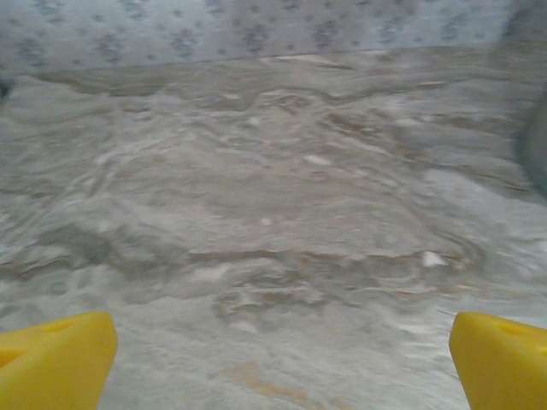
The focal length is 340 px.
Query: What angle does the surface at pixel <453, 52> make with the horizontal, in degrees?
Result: 0
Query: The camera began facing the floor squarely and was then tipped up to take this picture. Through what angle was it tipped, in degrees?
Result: 37
